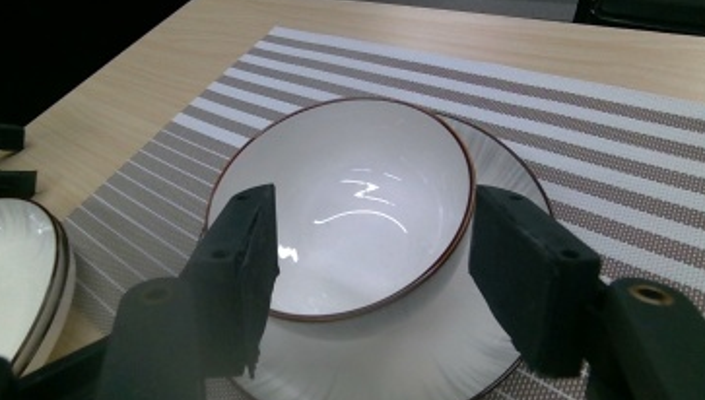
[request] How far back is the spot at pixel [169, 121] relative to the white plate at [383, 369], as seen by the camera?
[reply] 167 mm
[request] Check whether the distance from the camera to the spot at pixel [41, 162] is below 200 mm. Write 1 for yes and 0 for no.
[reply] 0
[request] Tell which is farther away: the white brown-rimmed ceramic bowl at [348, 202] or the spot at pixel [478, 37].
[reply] the spot at pixel [478, 37]
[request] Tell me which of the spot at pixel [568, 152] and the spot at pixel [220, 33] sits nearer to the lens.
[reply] the spot at pixel [568, 152]
